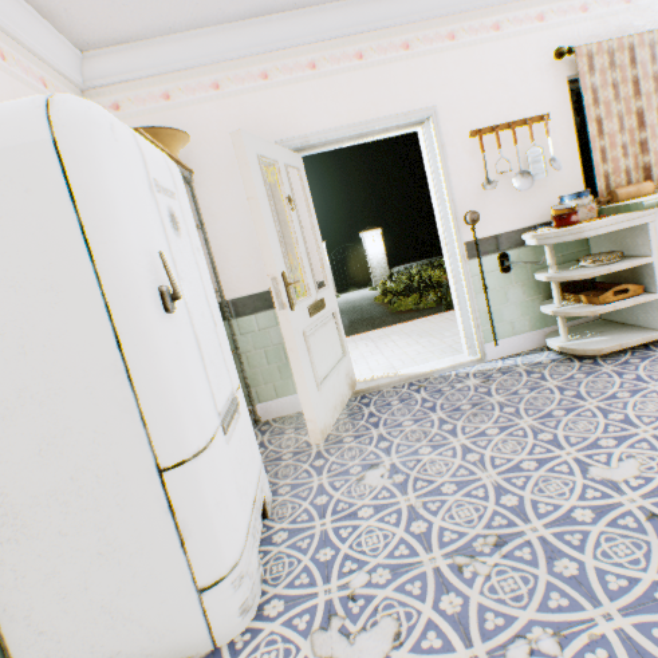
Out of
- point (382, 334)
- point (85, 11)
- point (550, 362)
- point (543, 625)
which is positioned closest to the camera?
point (543, 625)

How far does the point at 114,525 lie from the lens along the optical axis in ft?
5.18

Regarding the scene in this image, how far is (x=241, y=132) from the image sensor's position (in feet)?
8.65

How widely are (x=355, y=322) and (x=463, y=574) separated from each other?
906 cm

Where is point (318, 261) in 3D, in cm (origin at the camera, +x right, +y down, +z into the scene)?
(-8, -58, 366)

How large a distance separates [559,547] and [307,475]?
4.88ft

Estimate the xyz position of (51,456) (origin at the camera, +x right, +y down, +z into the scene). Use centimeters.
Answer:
(-93, 42, 152)

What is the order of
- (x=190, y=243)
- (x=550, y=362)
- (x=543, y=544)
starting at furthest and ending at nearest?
(x=550, y=362)
(x=190, y=243)
(x=543, y=544)

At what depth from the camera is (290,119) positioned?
11.5 ft

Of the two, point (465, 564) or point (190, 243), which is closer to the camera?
point (465, 564)

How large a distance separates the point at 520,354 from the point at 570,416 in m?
1.34

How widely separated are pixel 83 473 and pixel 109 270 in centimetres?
70

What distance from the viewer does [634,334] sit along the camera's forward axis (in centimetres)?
332

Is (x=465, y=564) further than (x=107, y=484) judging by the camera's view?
Yes

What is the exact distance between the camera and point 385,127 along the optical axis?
359 centimetres

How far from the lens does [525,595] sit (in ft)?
4.99

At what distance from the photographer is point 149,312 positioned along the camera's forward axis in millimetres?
1513

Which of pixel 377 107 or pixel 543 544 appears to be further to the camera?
pixel 377 107

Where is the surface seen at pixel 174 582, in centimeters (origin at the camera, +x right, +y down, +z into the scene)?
(-55, 90, 162)

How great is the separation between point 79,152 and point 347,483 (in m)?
2.07

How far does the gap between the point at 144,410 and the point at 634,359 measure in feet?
11.0

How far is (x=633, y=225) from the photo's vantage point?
10.0 ft

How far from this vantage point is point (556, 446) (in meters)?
2.32
